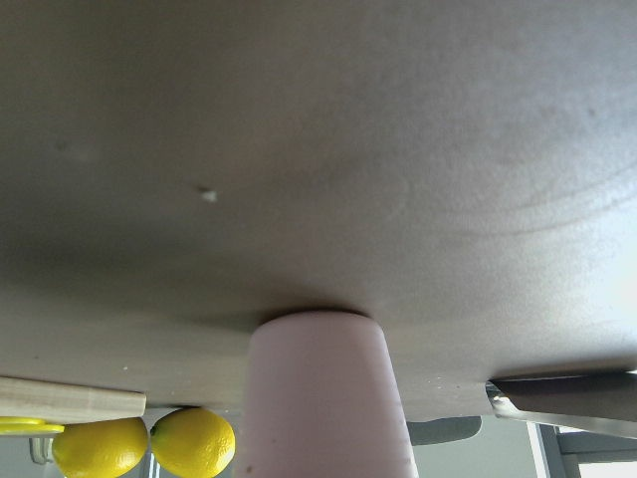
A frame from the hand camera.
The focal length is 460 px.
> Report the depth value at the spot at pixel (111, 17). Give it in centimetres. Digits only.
6.0
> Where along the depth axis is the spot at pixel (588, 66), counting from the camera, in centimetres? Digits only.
7.1
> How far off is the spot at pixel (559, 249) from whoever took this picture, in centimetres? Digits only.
13.6
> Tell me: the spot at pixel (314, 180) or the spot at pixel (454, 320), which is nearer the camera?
spot at pixel (314, 180)
